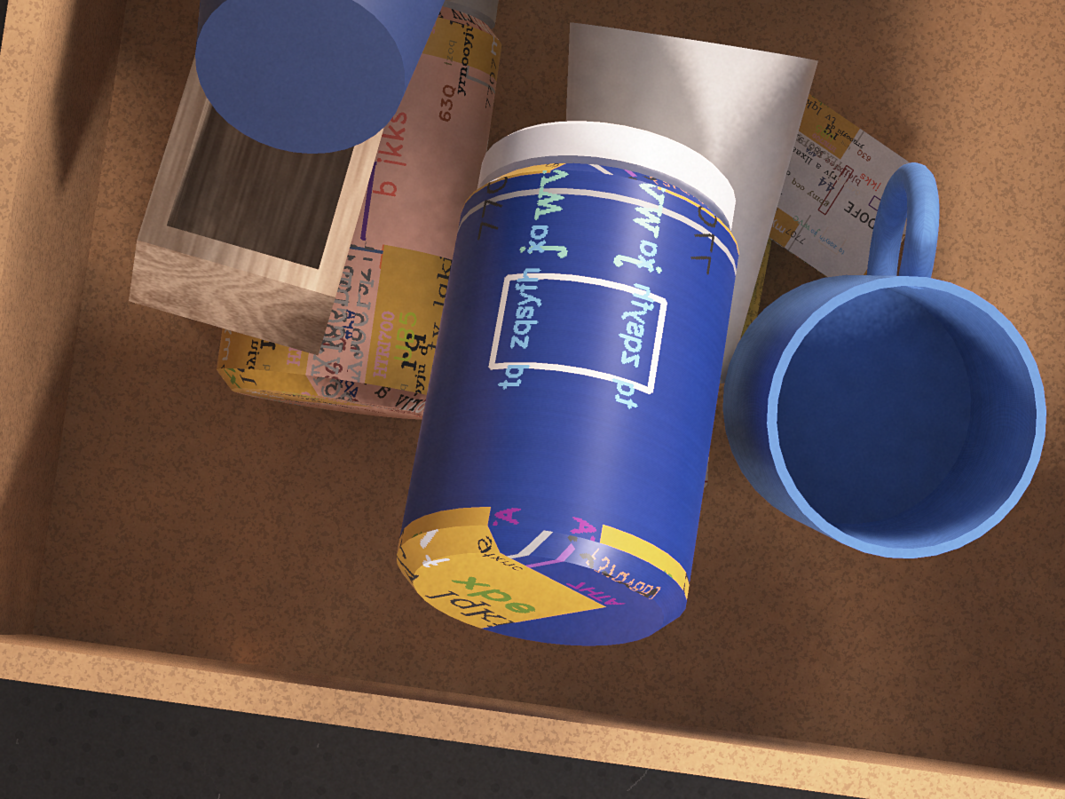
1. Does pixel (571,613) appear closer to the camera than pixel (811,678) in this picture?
yes
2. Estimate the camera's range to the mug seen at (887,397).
1068 mm
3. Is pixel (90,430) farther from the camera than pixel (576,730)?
yes
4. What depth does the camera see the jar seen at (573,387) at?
931 mm
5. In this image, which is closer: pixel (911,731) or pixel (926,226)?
pixel (926,226)
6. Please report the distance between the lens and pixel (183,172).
992 mm
